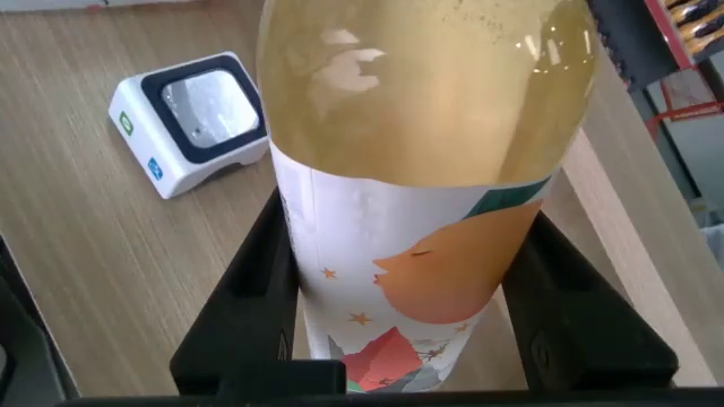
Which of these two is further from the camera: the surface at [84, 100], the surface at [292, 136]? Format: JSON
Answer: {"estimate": "surface at [84, 100]"}
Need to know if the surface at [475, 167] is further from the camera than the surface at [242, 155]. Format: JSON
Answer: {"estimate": false}
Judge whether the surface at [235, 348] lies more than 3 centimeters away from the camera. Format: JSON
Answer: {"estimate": true}
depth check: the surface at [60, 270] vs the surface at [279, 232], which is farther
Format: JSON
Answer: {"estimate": "surface at [60, 270]"}
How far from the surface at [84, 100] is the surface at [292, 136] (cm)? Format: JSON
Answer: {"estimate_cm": 35.5}
